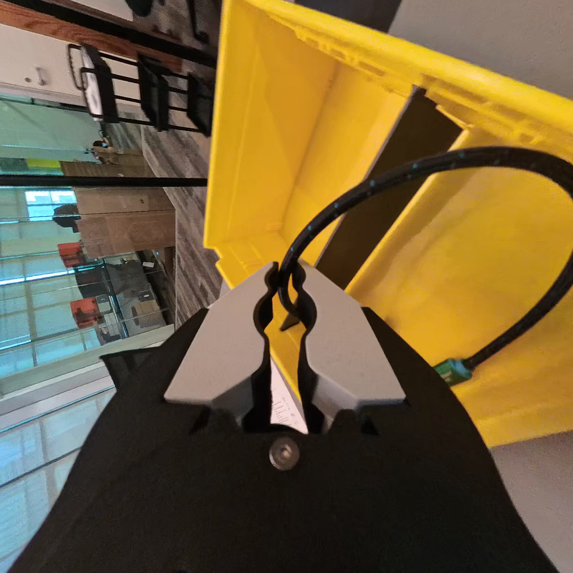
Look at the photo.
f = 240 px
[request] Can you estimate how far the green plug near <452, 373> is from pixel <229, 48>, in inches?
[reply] 11.2 in
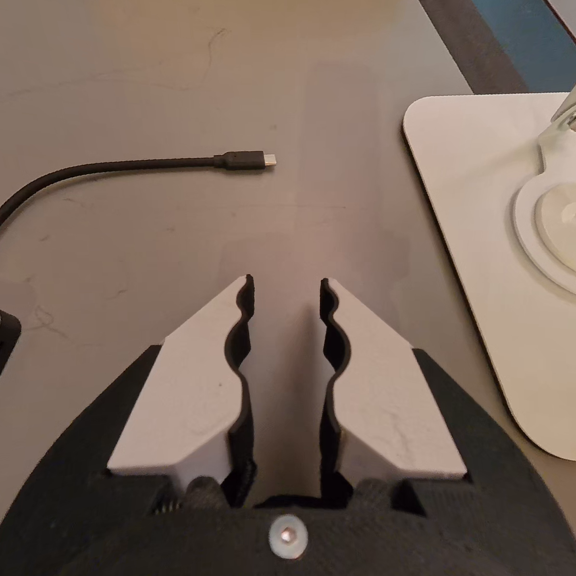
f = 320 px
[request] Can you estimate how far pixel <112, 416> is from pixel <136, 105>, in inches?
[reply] 7.7 in
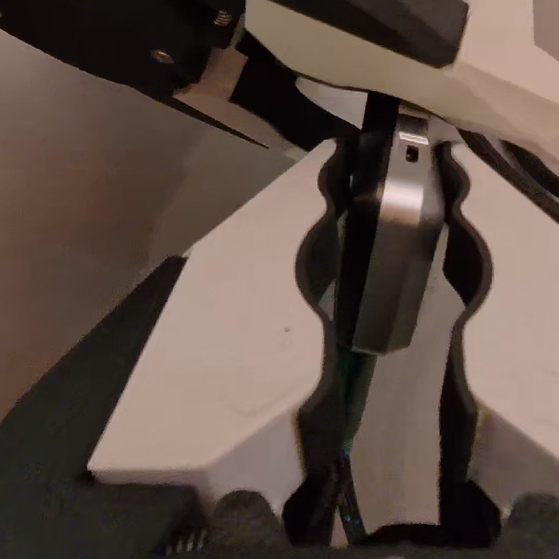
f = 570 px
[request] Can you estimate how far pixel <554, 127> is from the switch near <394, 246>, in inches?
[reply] 1.9 in
